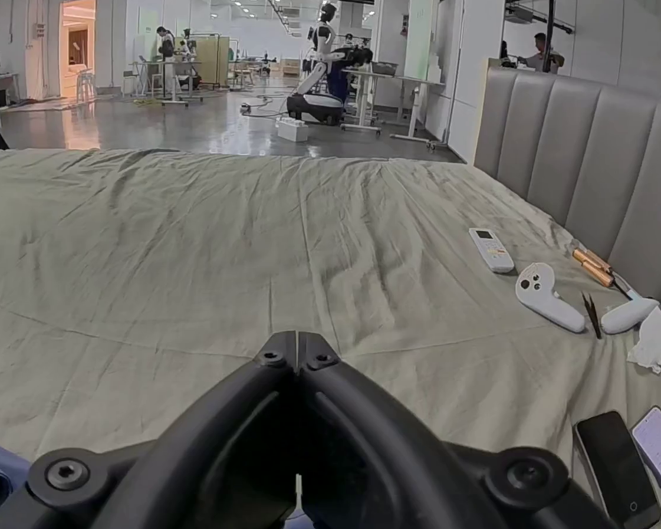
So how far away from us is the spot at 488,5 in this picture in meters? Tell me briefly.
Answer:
That's 2.00 metres.
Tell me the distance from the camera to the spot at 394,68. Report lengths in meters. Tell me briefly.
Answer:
Roughly 3.55 metres.
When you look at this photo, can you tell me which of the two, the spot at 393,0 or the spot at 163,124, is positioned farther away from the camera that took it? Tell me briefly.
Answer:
The spot at 393,0 is further away.
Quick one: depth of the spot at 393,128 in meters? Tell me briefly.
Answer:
It's 4.07 metres away.
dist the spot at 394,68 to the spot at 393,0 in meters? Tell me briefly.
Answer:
Somewhere around 2.00 metres.
